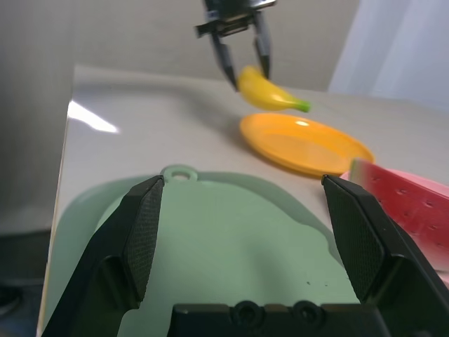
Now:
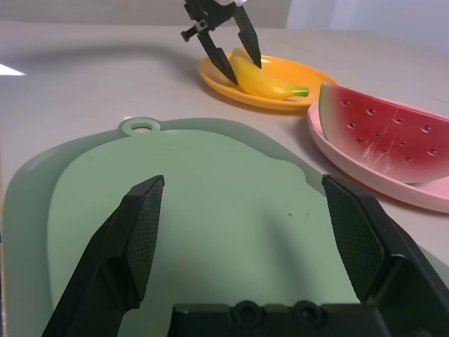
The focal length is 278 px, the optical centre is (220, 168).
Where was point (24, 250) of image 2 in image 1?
[66, 276]
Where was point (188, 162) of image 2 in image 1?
[218, 215]
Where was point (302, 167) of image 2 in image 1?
[327, 235]
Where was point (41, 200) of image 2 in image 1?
[86, 231]
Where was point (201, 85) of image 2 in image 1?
[240, 140]
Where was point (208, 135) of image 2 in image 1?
[239, 191]
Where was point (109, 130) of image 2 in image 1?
[152, 174]
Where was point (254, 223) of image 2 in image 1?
[271, 285]
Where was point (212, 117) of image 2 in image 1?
[246, 173]
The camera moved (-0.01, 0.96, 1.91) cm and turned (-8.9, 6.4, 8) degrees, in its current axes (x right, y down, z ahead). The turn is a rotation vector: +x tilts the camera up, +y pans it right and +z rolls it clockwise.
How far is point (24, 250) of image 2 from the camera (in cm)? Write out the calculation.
Same point in image 1: (66, 276)
Lens distortion: small
Without the rotation = (66, 276) rotated by (8.9, -6.4, -8) degrees = (47, 257)
Disparity in x = 47 - 24 = 23 px
Pixels from centre = 47 - 220 = -173 px
Depth = (focal length × move right - pixels from centre × move ahead) / disparity = (278 × (-0.01) - (-173) × 1.91) / 23 = (-2.78 - (-330.43)) / 23 = 327.65 / 23 = 14.2 cm
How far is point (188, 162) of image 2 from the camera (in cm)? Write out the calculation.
Same point in image 1: (218, 215)
Lens distortion: small
Without the rotation = (218, 215) rotated by (8.9, -6.4, -8) degrees = (191, 174)
Disparity in y = 174 - 162 = 12 px
Pixels from centre = 174 - 168 = 6 px
Depth = (focal length × move down - pixels from centre × move ahead) / disparity = (278 × 0.96 - 6 × 1.91) / 12 = (266.88 - 11.46) / 12 = 255.42 / 12 = 21.3 cm
